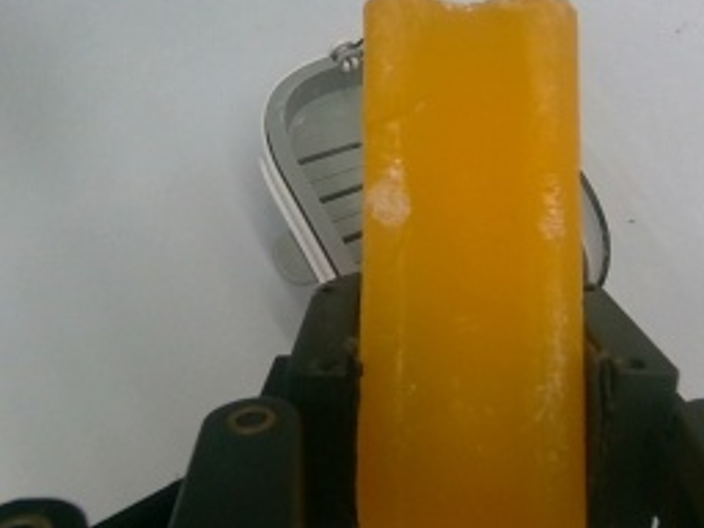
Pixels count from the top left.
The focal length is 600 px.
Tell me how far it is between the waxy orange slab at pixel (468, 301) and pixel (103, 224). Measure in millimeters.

roughly 209 mm

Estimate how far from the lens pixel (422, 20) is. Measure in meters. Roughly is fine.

Estimated at 0.09 m.

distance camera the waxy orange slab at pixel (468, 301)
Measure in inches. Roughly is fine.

I'd say 3 in.

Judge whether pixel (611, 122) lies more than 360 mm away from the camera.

No

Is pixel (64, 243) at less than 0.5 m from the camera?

Yes

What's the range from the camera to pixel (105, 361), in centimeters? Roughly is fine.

I'd say 23 cm.

